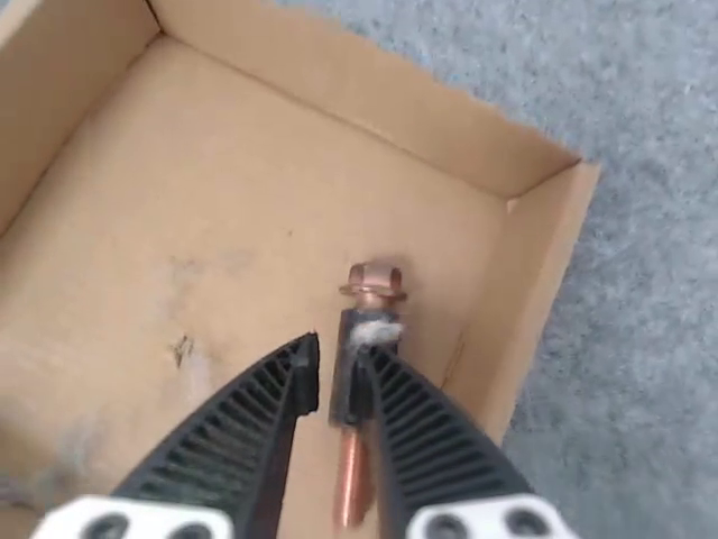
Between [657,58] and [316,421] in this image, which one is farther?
[657,58]

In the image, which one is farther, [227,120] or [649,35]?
[649,35]

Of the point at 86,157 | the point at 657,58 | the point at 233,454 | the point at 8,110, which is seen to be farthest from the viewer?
the point at 657,58

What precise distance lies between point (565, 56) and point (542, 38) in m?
0.01

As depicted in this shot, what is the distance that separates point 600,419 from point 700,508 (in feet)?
0.14

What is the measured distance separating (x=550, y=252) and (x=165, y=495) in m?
0.10

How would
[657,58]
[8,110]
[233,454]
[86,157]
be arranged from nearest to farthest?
1. [233,454]
2. [8,110]
3. [86,157]
4. [657,58]

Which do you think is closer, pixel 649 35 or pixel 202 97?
pixel 202 97

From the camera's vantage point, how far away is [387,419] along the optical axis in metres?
0.10

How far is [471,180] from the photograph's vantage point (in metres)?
0.18

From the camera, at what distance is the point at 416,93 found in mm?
155

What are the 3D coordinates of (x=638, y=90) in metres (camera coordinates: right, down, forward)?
(0.104, -0.070, 0.196)

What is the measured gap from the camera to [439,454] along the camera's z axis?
9.0 cm

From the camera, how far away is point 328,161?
0.591 ft

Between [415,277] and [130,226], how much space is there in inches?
3.82

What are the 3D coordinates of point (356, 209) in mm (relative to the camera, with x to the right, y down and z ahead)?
(-5, -21, 176)

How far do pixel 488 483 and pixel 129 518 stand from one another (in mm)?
54

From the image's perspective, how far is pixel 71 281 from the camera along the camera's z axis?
0.16 m

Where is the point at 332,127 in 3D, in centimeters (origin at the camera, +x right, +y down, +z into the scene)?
(-1.3, -5.2, 18.3)

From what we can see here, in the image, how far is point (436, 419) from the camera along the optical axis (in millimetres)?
98

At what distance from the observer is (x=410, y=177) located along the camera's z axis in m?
0.18

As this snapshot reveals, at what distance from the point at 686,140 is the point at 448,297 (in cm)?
11.2

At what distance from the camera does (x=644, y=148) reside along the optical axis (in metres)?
0.19
